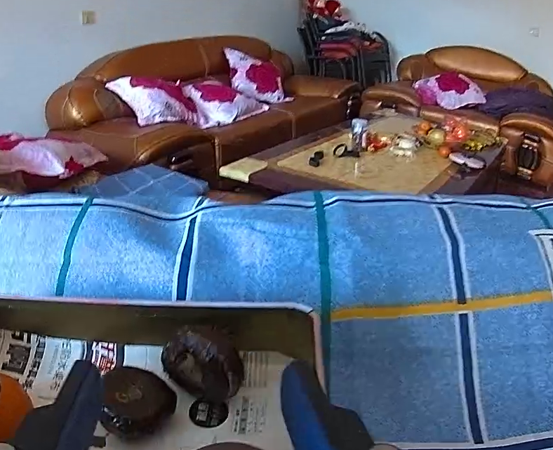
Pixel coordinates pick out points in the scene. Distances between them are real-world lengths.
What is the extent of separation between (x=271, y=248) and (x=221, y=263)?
30mm

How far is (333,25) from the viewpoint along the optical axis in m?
3.56

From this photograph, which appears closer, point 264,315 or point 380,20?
point 264,315

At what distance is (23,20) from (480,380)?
2.64m

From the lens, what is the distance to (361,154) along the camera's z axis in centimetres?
161.5

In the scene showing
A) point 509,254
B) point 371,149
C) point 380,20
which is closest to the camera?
point 509,254

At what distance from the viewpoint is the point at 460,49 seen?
3.24m

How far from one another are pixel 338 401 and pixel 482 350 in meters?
0.08

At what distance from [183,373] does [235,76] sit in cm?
285.9

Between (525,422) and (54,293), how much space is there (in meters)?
0.28

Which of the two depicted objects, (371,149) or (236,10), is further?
(236,10)

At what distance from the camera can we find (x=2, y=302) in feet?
0.66

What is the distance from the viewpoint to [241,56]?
2954mm

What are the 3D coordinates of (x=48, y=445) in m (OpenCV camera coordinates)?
(-0.045, 0.045, 0.070)

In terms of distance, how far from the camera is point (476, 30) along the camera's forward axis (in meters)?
3.30

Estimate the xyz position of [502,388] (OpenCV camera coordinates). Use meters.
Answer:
(0.123, 0.081, 0.194)

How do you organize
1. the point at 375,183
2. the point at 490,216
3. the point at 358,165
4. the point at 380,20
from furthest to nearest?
the point at 380,20, the point at 358,165, the point at 375,183, the point at 490,216

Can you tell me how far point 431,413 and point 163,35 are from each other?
310.7cm

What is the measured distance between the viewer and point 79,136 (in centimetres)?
195.0

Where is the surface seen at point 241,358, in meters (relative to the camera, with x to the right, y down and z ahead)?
(-0.016, 0.068, 0.213)

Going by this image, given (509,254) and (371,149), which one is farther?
(371,149)

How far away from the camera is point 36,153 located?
1.26 meters

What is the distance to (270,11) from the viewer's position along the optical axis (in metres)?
3.65
